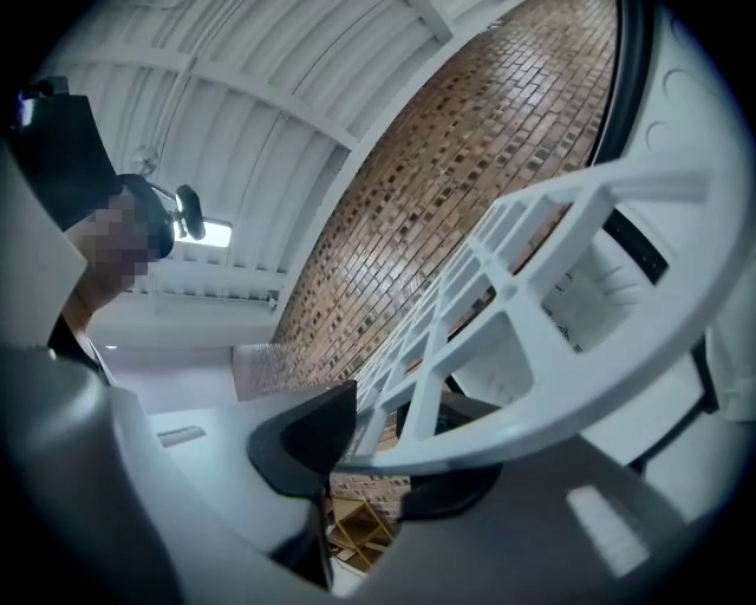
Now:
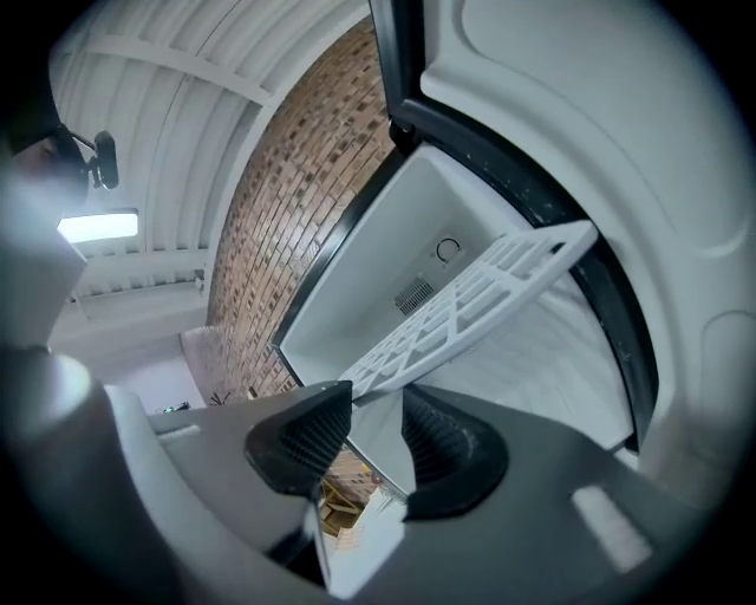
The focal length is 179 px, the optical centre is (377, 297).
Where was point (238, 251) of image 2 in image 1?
[326, 277]
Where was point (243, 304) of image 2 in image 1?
[325, 326]
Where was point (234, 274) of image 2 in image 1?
[318, 298]
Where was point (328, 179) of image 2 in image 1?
[434, 220]
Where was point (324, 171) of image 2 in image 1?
[429, 213]
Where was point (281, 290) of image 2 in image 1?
[376, 316]
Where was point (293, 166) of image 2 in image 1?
[395, 206]
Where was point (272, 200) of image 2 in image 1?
[371, 234]
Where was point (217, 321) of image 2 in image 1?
[287, 340]
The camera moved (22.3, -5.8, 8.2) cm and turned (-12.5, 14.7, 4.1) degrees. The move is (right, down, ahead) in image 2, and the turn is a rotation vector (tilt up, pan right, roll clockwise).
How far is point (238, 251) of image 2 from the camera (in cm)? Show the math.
Same point in image 1: (326, 277)
Lens distortion: too large to triangulate
Depth by eye ≈ 96.7 cm
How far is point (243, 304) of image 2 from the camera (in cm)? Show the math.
Same point in image 1: (325, 326)
Lens distortion: too large to triangulate
Depth by eye ≈ 101.7 cm
